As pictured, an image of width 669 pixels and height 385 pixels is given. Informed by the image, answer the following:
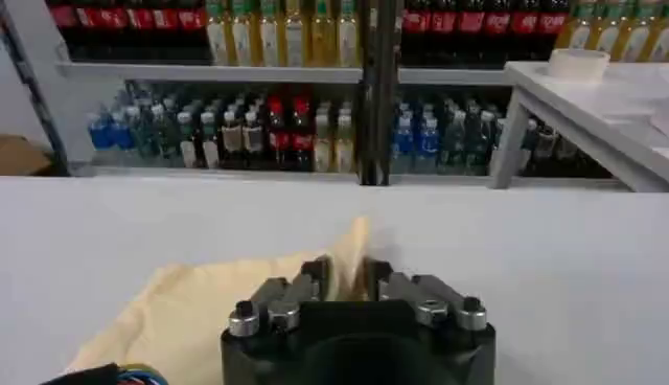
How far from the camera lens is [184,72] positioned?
1.02 meters

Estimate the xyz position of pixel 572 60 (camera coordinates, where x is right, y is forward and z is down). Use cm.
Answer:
(44.5, 65.2, -26.4)

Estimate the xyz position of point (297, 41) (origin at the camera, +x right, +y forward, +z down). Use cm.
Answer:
(-12.0, 100.9, -46.0)

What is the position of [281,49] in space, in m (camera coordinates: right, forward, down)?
(-0.171, 1.039, -0.449)

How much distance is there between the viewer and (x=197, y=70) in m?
1.02

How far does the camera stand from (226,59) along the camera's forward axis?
3.426ft

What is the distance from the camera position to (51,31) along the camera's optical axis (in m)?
1.00

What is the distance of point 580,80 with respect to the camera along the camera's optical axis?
2.155ft

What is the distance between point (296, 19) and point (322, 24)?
7.5 centimetres

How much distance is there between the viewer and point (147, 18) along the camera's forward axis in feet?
3.16

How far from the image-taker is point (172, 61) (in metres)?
1.03

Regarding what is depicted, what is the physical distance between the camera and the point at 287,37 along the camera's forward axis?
3.281 ft

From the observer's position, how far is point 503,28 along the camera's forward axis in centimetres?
90.8
